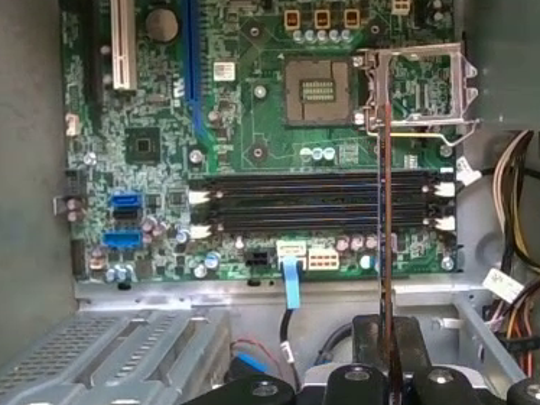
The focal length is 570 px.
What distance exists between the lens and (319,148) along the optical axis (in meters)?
0.354

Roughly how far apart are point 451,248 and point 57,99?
0.262 m

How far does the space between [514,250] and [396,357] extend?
0.796 feet

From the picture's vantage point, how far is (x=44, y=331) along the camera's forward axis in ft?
1.162

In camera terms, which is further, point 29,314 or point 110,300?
point 110,300

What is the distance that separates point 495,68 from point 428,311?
164 millimetres

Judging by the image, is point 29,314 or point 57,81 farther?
point 57,81

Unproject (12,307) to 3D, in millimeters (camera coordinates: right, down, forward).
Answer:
(-133, 54, 322)

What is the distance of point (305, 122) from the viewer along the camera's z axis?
0.351m

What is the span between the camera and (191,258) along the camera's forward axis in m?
0.374

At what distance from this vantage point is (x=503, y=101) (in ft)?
0.892

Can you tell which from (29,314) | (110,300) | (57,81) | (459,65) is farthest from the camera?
(110,300)

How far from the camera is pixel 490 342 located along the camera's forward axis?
279 millimetres

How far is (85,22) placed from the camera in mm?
358

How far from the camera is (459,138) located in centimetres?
32.5

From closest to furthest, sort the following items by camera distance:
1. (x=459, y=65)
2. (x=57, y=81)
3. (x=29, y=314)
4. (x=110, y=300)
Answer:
(x=459, y=65)
(x=29, y=314)
(x=57, y=81)
(x=110, y=300)

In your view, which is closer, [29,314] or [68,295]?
[29,314]

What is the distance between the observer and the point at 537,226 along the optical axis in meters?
0.357

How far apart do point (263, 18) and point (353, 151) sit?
3.91 inches

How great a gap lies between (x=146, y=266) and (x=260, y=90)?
0.434 feet

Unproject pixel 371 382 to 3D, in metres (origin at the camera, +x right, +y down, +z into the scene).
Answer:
(0.021, 0.036, 0.115)

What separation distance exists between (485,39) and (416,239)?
0.427ft

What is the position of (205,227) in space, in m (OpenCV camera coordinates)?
(-0.038, 0.015, 0.353)
